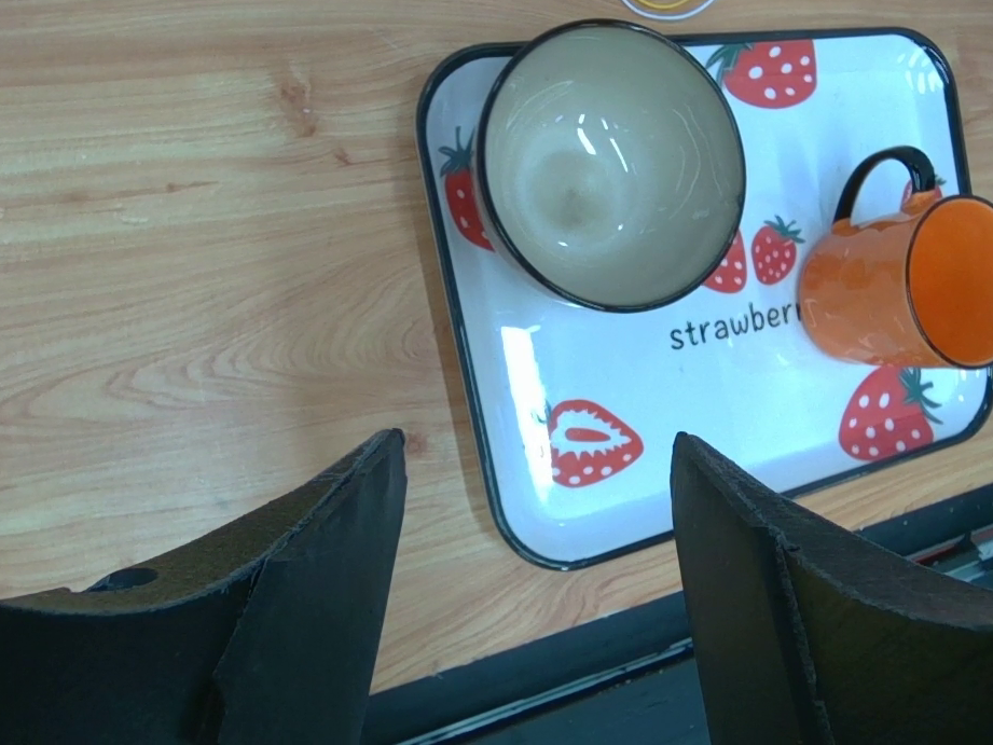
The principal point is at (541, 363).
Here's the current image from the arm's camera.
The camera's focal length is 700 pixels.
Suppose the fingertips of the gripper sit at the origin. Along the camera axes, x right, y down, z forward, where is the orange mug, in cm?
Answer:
22.2, -7.5, 24.0
